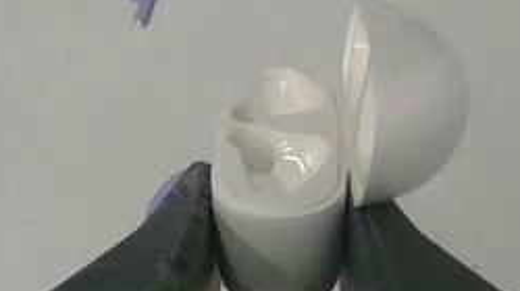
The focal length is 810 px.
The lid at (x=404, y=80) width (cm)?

about 2.0 cm

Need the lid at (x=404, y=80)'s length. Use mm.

about 29 mm

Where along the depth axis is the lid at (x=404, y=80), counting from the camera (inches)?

about 4.8 in

